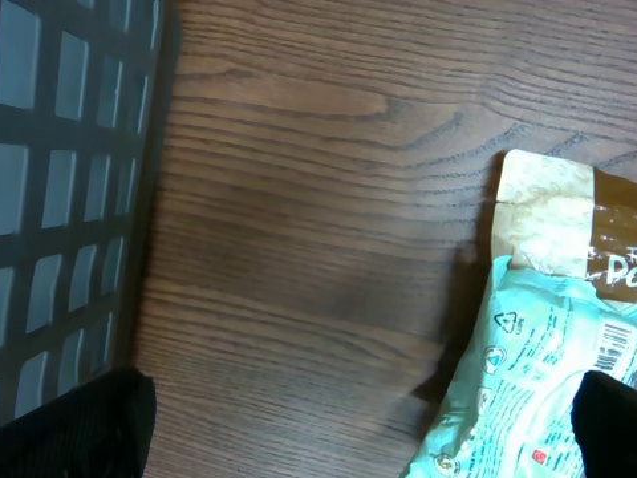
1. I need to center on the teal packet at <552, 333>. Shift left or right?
Right
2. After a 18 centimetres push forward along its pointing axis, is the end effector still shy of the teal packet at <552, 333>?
No
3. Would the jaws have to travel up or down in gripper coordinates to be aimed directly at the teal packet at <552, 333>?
Down
